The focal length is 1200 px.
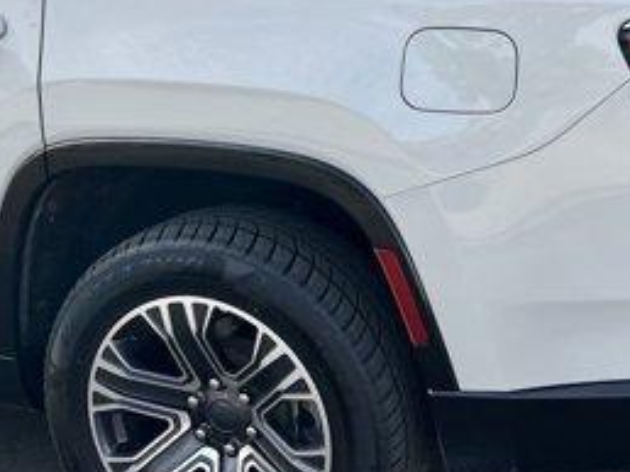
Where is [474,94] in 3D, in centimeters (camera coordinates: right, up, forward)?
(30, 27, 226)

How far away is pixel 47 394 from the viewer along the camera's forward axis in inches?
114

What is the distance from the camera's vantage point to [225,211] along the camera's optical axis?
2.67 m

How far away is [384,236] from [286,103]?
1.07 feet

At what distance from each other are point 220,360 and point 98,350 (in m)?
0.28

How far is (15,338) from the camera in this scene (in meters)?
2.93

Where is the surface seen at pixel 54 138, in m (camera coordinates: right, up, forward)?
(-0.55, 0.21, 2.66)

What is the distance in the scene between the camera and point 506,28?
221cm

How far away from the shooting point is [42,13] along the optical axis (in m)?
2.63

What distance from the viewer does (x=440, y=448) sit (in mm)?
2545

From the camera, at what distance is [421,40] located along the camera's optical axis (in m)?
2.28

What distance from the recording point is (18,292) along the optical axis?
2.88 meters

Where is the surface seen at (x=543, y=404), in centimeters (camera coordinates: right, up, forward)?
(45, -34, 239)

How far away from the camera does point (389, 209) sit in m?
2.38

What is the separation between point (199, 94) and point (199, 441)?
0.82 meters

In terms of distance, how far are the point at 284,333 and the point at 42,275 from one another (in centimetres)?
66

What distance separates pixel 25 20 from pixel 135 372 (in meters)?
0.81

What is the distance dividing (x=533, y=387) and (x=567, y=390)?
69 mm
